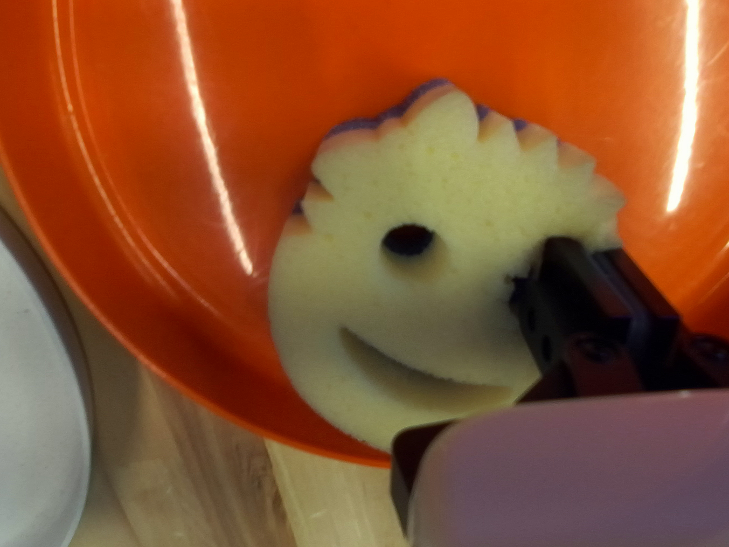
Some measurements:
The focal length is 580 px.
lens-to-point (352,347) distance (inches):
6.7
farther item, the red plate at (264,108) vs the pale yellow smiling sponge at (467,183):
red plate
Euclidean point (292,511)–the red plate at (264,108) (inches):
6.4
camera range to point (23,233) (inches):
7.6
